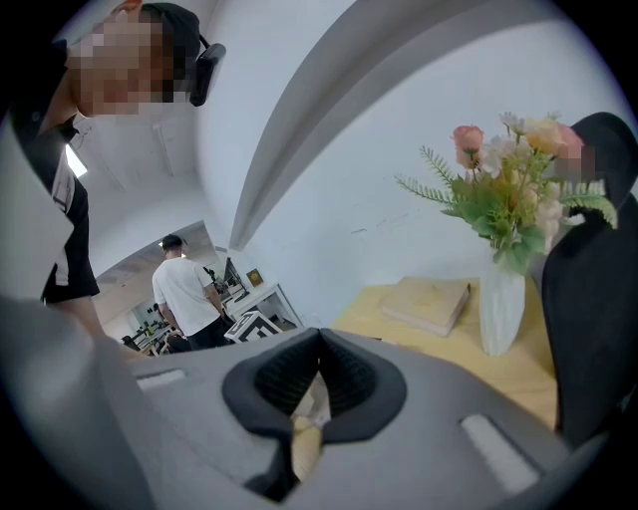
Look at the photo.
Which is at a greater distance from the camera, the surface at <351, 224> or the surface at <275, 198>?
the surface at <275, 198>
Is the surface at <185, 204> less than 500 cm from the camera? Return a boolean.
true
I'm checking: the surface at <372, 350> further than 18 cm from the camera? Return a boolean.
false
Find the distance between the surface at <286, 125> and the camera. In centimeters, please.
approximately 49.2 cm
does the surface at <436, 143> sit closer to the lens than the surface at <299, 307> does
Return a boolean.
true
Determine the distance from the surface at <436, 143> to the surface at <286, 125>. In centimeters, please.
approximately 54.2 cm
